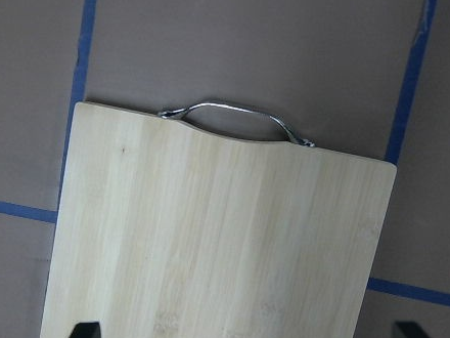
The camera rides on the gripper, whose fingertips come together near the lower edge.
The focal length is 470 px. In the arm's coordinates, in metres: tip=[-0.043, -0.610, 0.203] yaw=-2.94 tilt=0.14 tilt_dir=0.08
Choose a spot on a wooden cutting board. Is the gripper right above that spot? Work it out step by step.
Wooden cutting board: at (217, 254)
Going straight down, the gripper lands at: (260, 216)
Error right in the image: about -0.033 m
Error up in the image: about -0.030 m
Image right, in the arm's axes = (cos(yaw), sin(yaw)) = (cos(-2.94), sin(-2.94)) = (-0.980, -0.200)
Image up, in the arm's axes = (-sin(yaw), cos(yaw)) = (0.200, -0.980)
Move = error right * image right + error up * image up = -0.033 * (-0.980, -0.200) + (-0.030) * (0.200, -0.980) = (0.026, 0.036) m
Goal = tip + move = (-0.043, -0.610) + (0.026, 0.036) = (-0.017, -0.574) m
Length of the move = sqrt(0.026^2 + 0.036^2) = 0.044 m
Lined up (within 0.02 m)? 0.044 >= 0.02, so no
